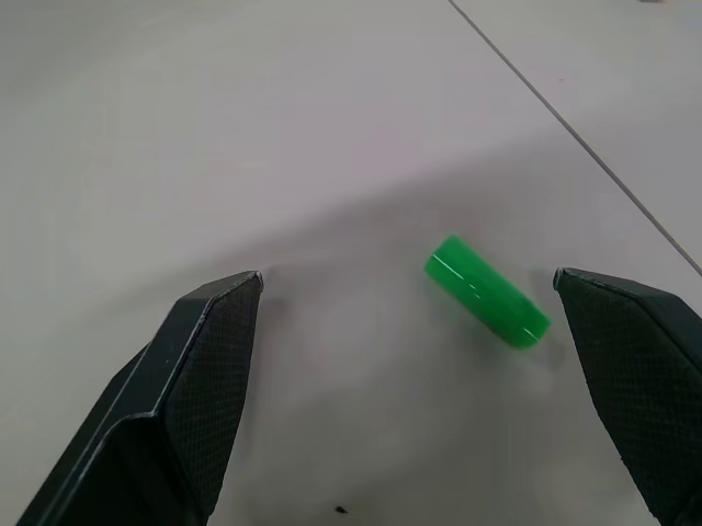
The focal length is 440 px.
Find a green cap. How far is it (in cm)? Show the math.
Pixel: (496, 301)
Edge pixels: (436, 249), (537, 339)
Span in pixels = √((537 − 436)² + (339 − 249)²) = 135 px
Real span ≈ 3.4 cm
Distance from the camera = focal length × real span ÷ span in pixels = 440 × 3.4 ÷ 135 = 11.1 cm
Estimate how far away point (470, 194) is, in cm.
13.3
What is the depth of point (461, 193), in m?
0.133
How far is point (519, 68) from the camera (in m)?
0.167
